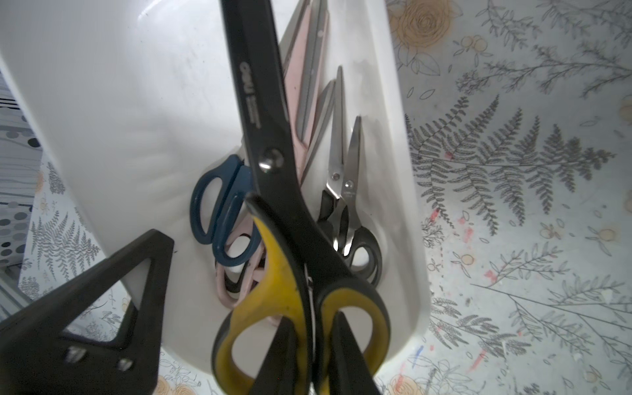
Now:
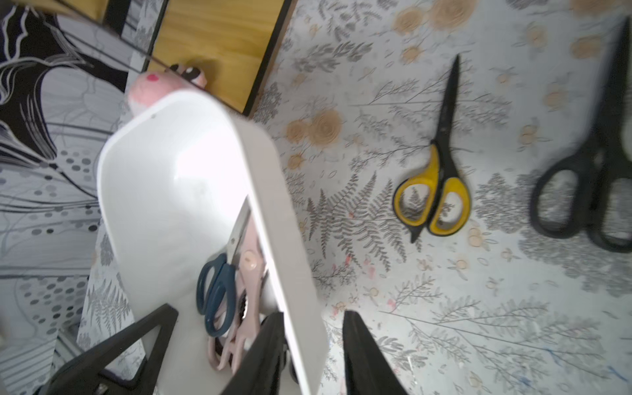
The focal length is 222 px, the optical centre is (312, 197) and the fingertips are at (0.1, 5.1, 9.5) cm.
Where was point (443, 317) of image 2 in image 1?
[565, 299]
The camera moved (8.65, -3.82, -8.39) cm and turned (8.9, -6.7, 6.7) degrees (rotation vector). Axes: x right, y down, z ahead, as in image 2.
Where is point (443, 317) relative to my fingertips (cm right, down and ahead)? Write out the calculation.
Match in image 1: (565, 299)
Lens distortion: small
With the camera's turn undone = (565, 299) rotated by (-8.9, 6.7, -6.7) degrees = (679, 326)
Parallax in x = 679 - 443 = 236 px
Pixels from centre = 679 - 312 = 367 px
Depth = (focal length × move right - pixels from centre × move ahead) / parallax = (222 × 8.65 - 367 × (-8.39)) / 236 = (1920.3 - (-3079.13)) / 236 = 4999.43 / 236 = 21.2 cm
Right of the camera ≈ 12.6 cm
Down from the camera ≈ 10.8 cm
Offset = (right, down, depth) - fingertips = (12.6, 10.8, 21.2) - (0.1, 5.1, 9.5) = (12.5, 5.7, 11.7) cm
Is that point where the fingertips would close? no
